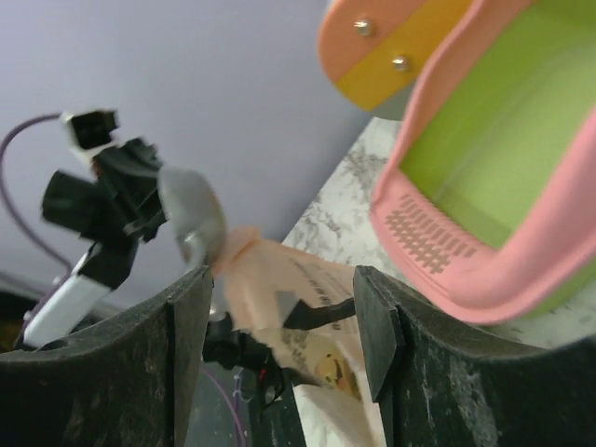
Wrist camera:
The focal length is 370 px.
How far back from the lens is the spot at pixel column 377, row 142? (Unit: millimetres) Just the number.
735
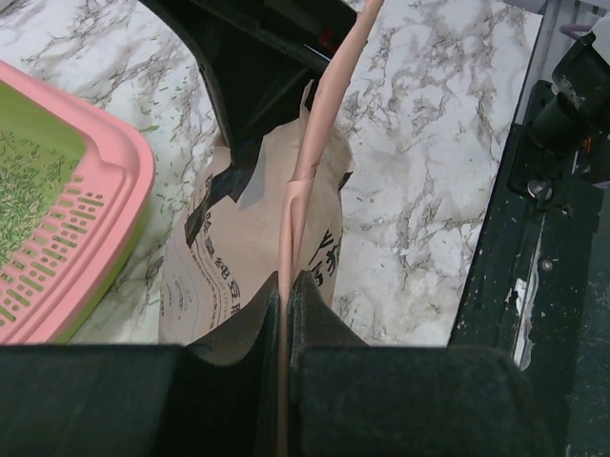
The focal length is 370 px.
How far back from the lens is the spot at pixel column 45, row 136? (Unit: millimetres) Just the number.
433
